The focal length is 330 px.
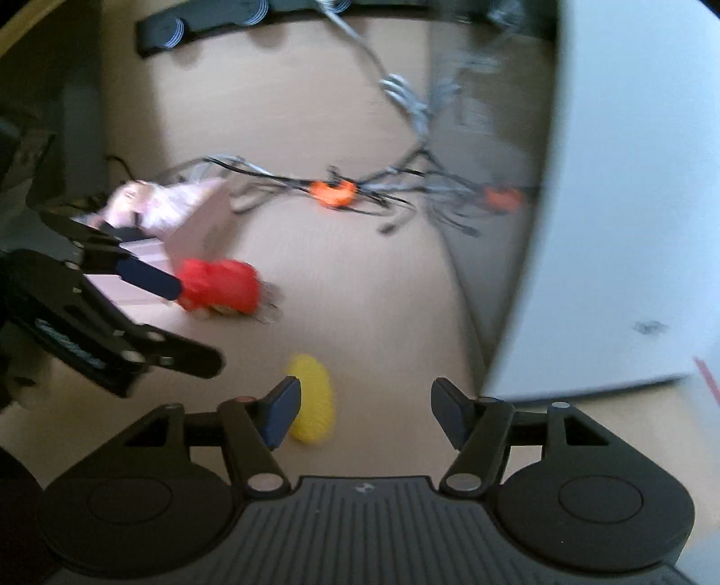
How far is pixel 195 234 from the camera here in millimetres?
328

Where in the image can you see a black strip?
(234, 22)

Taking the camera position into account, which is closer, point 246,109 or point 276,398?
point 276,398

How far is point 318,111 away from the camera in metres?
0.45

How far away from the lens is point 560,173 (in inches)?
4.19

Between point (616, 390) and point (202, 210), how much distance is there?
44.5 cm

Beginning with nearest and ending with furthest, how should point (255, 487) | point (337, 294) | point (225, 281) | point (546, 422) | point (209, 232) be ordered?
point (255, 487), point (546, 422), point (225, 281), point (337, 294), point (209, 232)

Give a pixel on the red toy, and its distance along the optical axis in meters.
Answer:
[221, 285], 0.254 meters

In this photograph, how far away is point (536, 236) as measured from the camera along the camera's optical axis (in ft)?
0.42

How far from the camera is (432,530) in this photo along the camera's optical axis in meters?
0.04

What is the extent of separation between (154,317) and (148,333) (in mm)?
189

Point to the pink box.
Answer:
(179, 216)

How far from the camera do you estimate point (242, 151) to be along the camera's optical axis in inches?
19.30

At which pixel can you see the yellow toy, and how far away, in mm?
[312, 400], 192 mm

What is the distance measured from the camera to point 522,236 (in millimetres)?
144

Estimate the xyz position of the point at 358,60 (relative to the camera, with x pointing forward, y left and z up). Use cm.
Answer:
(40.2, 1.0, 36.6)

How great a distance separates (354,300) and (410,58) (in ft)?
1.24

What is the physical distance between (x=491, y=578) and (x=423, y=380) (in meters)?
0.20

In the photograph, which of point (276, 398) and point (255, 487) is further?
point (276, 398)

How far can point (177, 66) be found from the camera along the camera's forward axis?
388mm

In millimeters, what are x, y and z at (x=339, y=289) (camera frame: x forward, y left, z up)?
(312, 24, 16)
